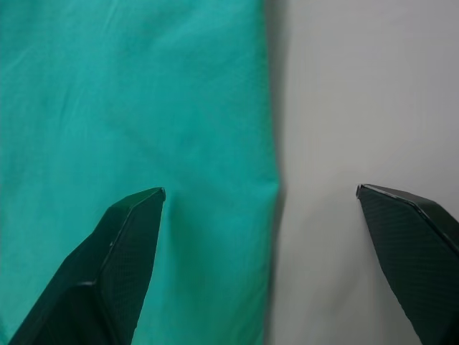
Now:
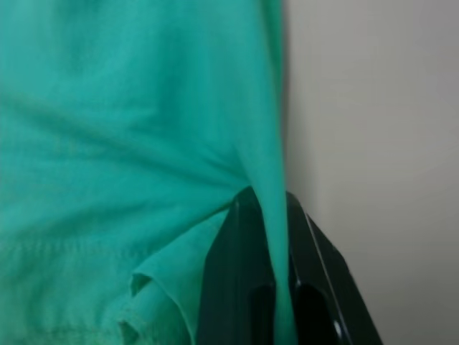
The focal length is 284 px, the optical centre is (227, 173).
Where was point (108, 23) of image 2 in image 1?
out of view
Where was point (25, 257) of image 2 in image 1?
out of view
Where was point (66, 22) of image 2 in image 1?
out of view
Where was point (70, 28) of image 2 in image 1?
out of view
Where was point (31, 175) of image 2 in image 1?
out of view
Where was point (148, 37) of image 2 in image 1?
out of view
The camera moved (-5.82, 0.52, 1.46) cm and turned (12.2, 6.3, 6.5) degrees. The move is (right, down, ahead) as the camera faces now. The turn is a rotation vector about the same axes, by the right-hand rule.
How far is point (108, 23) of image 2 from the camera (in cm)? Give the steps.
In image 1: out of view, so can't triangulate
Estimated depth ≈ 10.3 cm
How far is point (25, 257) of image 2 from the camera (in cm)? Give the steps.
In image 1: out of view, so can't triangulate
Estimated depth ≈ 9.0 cm
